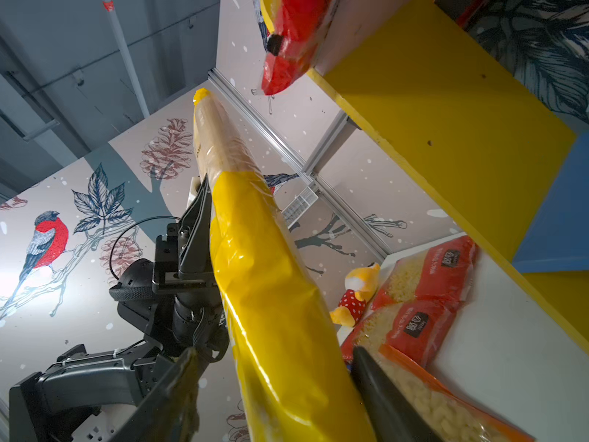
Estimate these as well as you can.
Depth ordering question: the spot at pixel (543, 172) in front of the spot at pixel (248, 179) relative to the camera? (Y/N) -> N
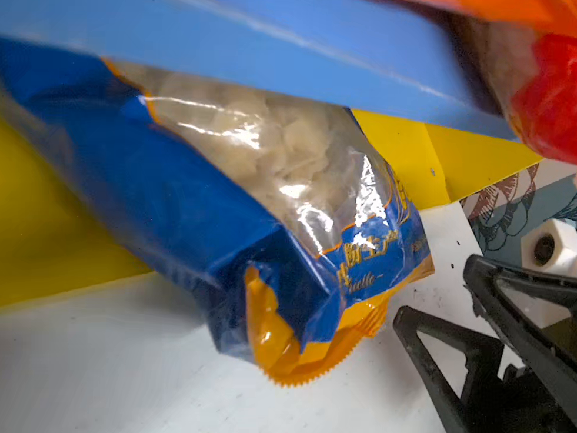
Depth ordering question: the spot at pixel (133, 120) in front of the spot at pixel (93, 420) relative to the camera? (Y/N) -> Y
